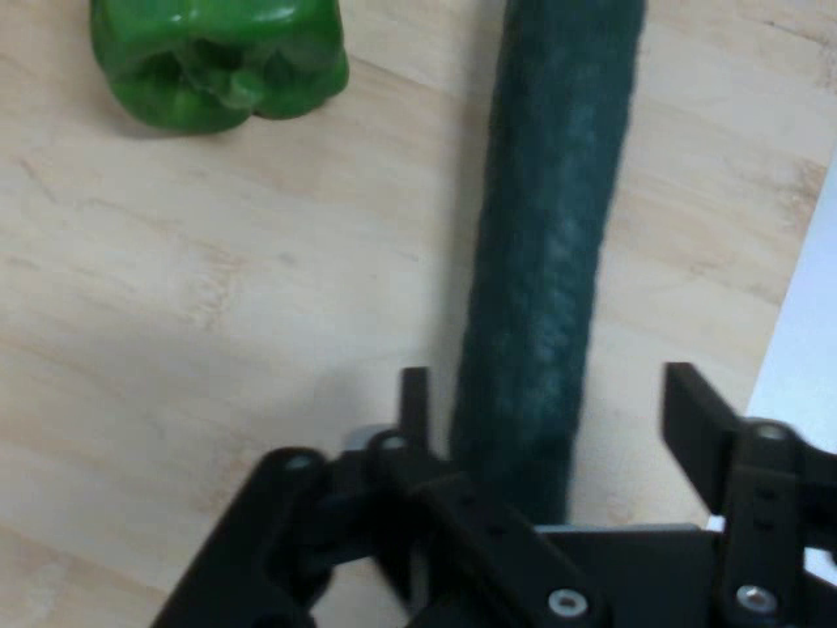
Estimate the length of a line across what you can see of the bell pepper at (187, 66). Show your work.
Actual size ≈ 6.6 cm
Opposite edges: (100, 66), (347, 66)
Size in the image = 347 - 100 = 247 px
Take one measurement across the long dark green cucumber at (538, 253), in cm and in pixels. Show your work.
Actual size ≈ 3.1 cm
Opposite edges: (478, 244), (597, 262)
Size in the image = √((597 - 478)² + (262 - 244)²) = 120 px
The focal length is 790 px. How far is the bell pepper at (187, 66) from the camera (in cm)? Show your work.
Distance from the camera = focal length × actual size / size in the image = 790 × 6.6 / 247 = 21.1 cm
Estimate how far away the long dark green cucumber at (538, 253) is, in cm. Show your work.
Distance from the camera = focal length × actual size / size in the image = 790 × 3.1 / 120 = 20.4 cm
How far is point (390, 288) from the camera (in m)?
0.243
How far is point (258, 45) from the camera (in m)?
0.196
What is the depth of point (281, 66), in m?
0.211
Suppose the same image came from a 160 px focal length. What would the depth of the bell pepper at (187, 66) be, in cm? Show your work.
Distance from the camera = focal length × actual size / size in the image = 160 × 6.6 / 247 = 4.3 cm
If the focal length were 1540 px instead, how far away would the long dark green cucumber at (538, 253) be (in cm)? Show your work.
Distance from the camera = focal length × actual size / size in the image = 1540 × 3.1 / 120 = 39.8 cm
